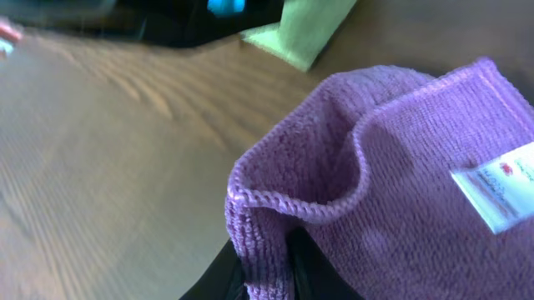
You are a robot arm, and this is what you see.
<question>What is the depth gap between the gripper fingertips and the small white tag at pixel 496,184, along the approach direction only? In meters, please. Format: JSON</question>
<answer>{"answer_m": 0.034}</answer>
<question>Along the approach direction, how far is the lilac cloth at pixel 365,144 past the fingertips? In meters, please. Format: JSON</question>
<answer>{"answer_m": 0.057}</answer>
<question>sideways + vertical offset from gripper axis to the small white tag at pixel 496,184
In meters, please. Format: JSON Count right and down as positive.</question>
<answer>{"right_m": 0.106, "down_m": -0.005}</answer>
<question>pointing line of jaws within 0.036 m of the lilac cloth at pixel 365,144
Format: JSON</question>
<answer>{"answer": false}</answer>
